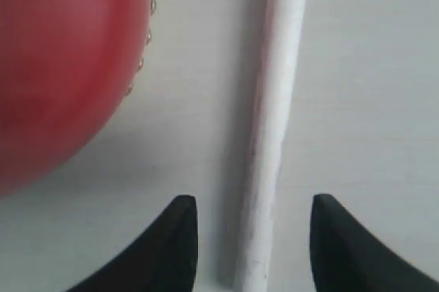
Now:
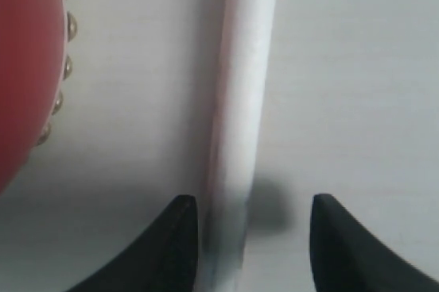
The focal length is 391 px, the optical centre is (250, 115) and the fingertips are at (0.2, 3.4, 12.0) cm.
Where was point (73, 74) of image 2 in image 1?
[152, 42]
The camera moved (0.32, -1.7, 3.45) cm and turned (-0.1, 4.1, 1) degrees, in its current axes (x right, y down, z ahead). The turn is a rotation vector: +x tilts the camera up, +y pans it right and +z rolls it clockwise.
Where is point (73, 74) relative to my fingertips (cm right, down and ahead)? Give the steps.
Same point in image 1: (152, 42)
Lens distortion: small
With the camera's turn undone = (152, 42) rotated by (0.1, -4.1, -1) degrees = (120, 42)
Parallax in x = 120 − 73 = 47 px
Pixels from centre = 120 − 250 = -130 px
Depth = (focal length × move right − pixels from centre × move ahead) / parallax = (391 × 0.32 − (-130) × 3.45) / 47 = (125.12 − (-448.5)) / 47 = 573.62 / 47 = 12.2 cm
Right of the camera = (x − centre x) × depth / focal length = (73 − 250) × 12.2 / 391 = -5.5 cm
Down from the camera = (y − centre y) × depth / focal length = (74 − 115) × 12.2 / 391 = -1.3 cm
From the fingertips = (right, down, depth) − fingertips = (-5.5, -1.3, 12.2) − (0.2, 3.4, 12.0) = (-5.7, -4.7, 0.2) cm
Between the fingers? no
